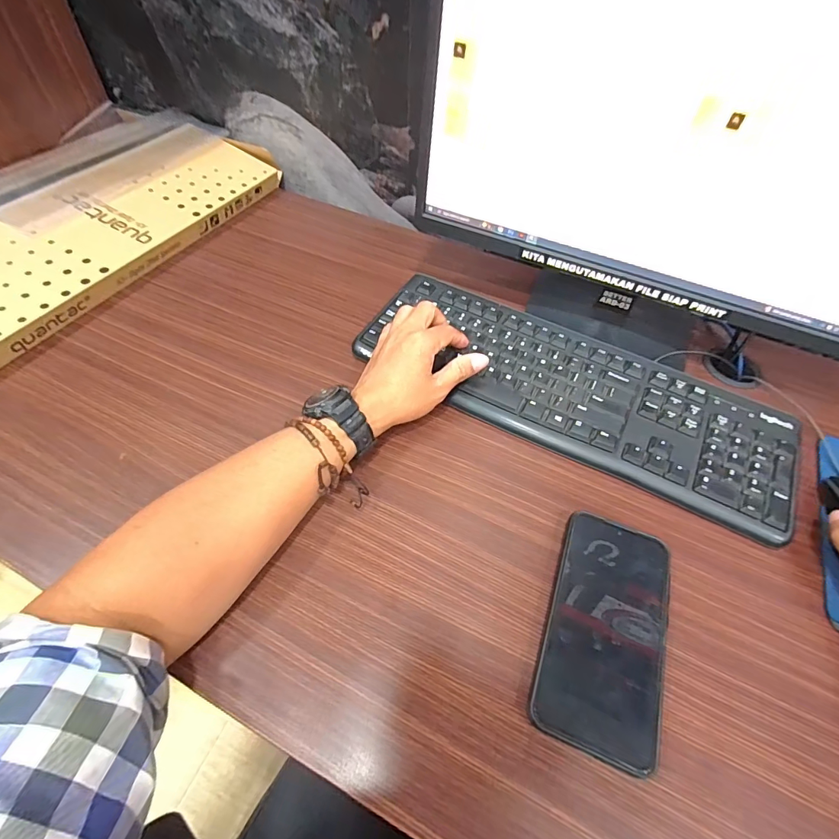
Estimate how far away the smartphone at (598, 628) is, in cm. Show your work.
Edges: (624, 527), (591, 755)
Actual size parallel to the image plane ≈ 16.8 cm
Size in pixels = √((624 - 591)² + (755 - 527)²) = 230 px
Focal length ≈ 430 px
Distance from the camera = focal length · actual size / size in pixels = 430 · 16.8 / 230 = 31.4 cm
